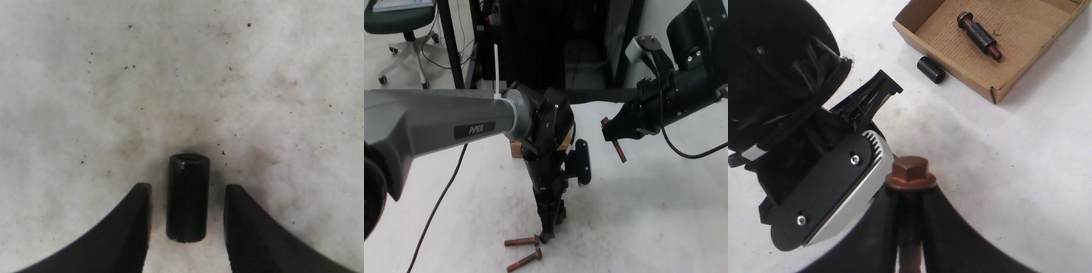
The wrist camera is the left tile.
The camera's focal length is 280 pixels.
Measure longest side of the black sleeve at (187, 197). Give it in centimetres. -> Taking its longest dimension, the black sleeve at (187, 197) measures about 3.8 cm.
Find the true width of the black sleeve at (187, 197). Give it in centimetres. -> For the black sleeve at (187, 197), the width is 1.8 cm.
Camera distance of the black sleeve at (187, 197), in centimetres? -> The estimated depth of the black sleeve at (187, 197) from the camera is 12.0 cm.
